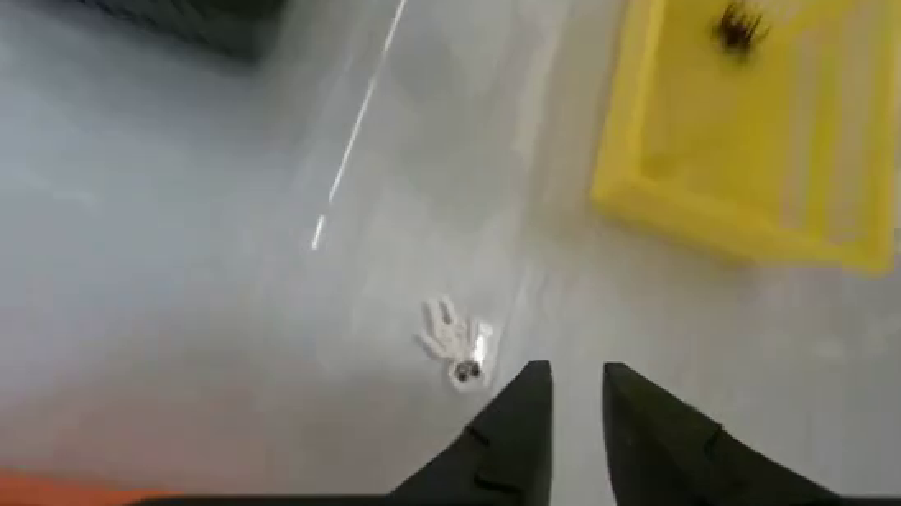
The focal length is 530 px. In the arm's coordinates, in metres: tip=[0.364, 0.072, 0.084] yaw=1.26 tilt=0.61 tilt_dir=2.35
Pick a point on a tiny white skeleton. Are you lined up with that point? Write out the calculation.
Tiny white skeleton: pixel (454, 337)
Where the gripper would land if lowered straight down: (482, 390)
Gap right in the image ≈ -0.011 m
Gap up in the image ≈ 0.018 m
Image right, in the arm's axes = (cos(yaw), sin(yaw)) = (cos(1.26), sin(1.26)) = (0.306, 0.952)
Image up, in the arm's axes = (-sin(yaw), cos(yaw)) = (-0.952, 0.306)
Move = gap right · image right + gap up · image up = -0.011 · (0.306, 0.952) + 0.018 · (-0.952, 0.306) = (-0.021, -0.005) m
New position = tip + move = (0.364, 0.072) + (-0.021, -0.005) = (0.343, 0.067) m
Distance to move = √((-0.021)² + (-0.005)²) = 0.022 m
Lined up (within 0.02 m)? 0.022 ≥ 0.02, so no
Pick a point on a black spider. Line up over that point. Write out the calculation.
Black spider: pixel (740, 33)
Where the gripper would land if lowered straight down: (482, 390)
Gap right in the image ≈ 0.122 m
Gap up in the image ≈ 0.167 m
Image right, in the arm's axes = (cos(yaw), sin(yaw)) = (cos(1.26), sin(1.26)) = (0.306, 0.952)
Image up, in the arm's axes = (-sin(yaw), cos(yaw)) = (-0.952, 0.306)
Move = gap right · image right + gap up · image up = 0.122 · (0.306, 0.952) + 0.167 · (-0.952, 0.306) = (-0.122, 0.167) m
New position = tip + move = (0.364, 0.072) + (-0.122, 0.167) = (0.242, 0.239) m
Distance to move = √((-0.122)² + 0.167²) = 0.207 m
Lined up before the move (within 0.02 m)? 0.207 ≥ 0.02, so no
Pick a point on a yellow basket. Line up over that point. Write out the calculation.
Yellow basket: pixel (747, 165)
Where the gripper would land if lowered straight down: (482, 390)
Gap right in the image ≈ 0.122 m
Gap up in the image ≈ 0.102 m
Image right, in the arm's axes = (cos(yaw), sin(yaw)) = (cos(1.26), sin(1.26)) = (0.306, 0.952)
Image up, in the arm's axes = (-sin(yaw), cos(yaw)) = (-0.952, 0.306)
Move = gap right · image right + gap up · image up = 0.122 · (0.306, 0.952) + 0.102 · (-0.952, 0.306) = (-0.060, 0.147) m
New position = tip + move = (0.364, 0.072) + (-0.060, 0.147) = (0.304, 0.219) m
Distance to move = √((-0.060)² + 0.147²) = 0.159 m
Lined up before the move (within 0.02 m)? 0.159 ≥ 0.02, so no
